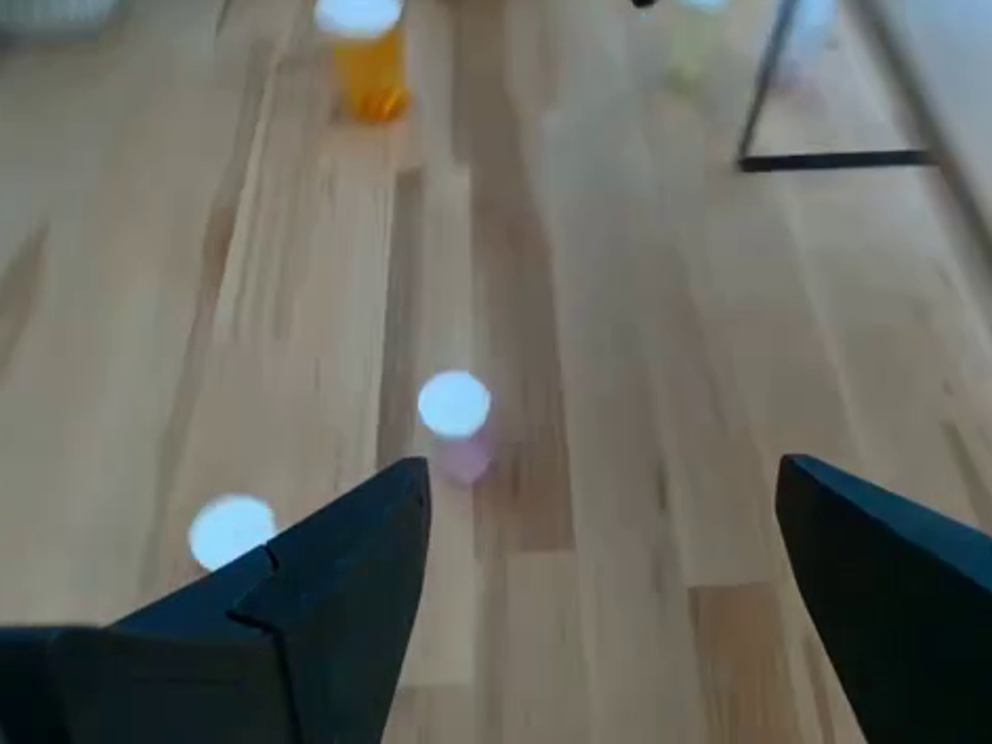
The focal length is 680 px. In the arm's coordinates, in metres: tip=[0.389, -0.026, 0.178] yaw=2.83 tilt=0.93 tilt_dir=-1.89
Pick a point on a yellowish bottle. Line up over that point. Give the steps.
Yellowish bottle: pixel (360, 28)
Going straight down, the gripper lands at: (566, 671)
Gap right in the picture ≈ -0.113 m
Gap up in the picture ≈ 0.308 m
Picture right, in the arm's axes = (cos(yaw), sin(yaw)) = (cos(2.83), sin(2.83)) = (-0.952, 0.307)
Picture up, in the arm's axes = (-sin(yaw), cos(yaw)) = (-0.307, -0.952)
Move = gap right × picture right + gap up × picture up = -0.113 × (-0.952, 0.307) + 0.308 × (-0.307, -0.952) = (0.013, -0.328) m
New position = tip + move = (0.389, -0.026) + (0.013, -0.328) = (0.402, -0.354) m
Distance to move = √(0.013² + (-0.328)²) = 0.328 m
Lined up already (within 0.02 m)? 0.328 ≥ 0.02, so no
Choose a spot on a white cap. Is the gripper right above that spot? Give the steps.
White cap: pixel (455, 396)
Going straight down, the gripper lands at: (566, 671)
Gap right in the picture ≈ -0.045 m
Gap up in the picture ≈ 0.086 m
Picture right, in the arm's axes = (cos(yaw), sin(yaw)) = (cos(2.83), sin(2.83)) = (-0.952, 0.307)
Picture up, in the arm's axes = (-sin(yaw), cos(yaw)) = (-0.307, -0.952)
Move = gap right × picture right + gap up × picture up = -0.045 × (-0.952, 0.307) + 0.086 × (-0.307, -0.952) = (0.016, -0.096) m
New position = tip + move = (0.389, -0.026) + (0.016, -0.096) = (0.405, -0.122) m
Distance to move = √(0.016² + (-0.096)²) = 0.097 m
Lined up (within 0.02 m)? 0.097 ≥ 0.02, so no
